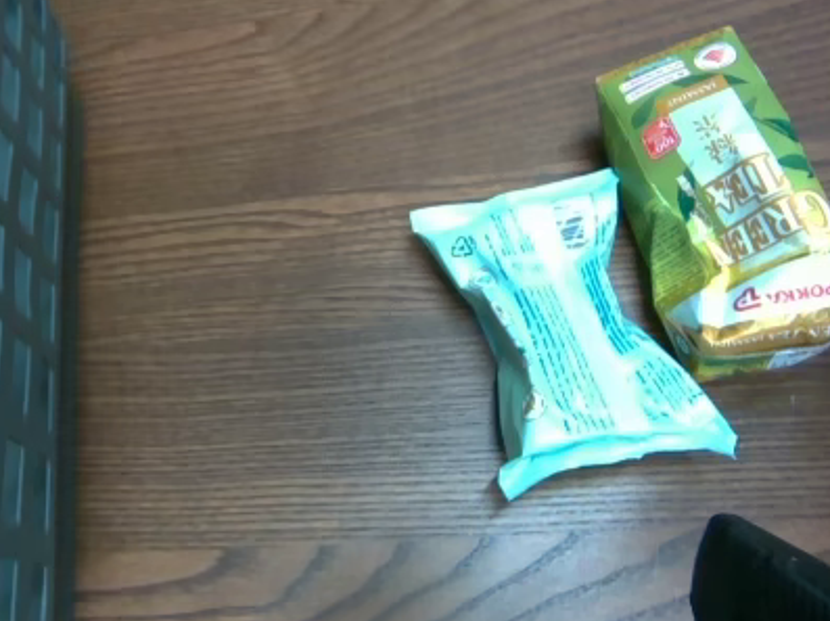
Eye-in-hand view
By how much should the gripper move forward to bring its tips level with the teal packet near 603,404?

The teal packet near 603,404: 12.8 centimeters.

How far across, left or right, is the teal packet near 603,404 from the jaws?

9.8 centimeters right, roughly.

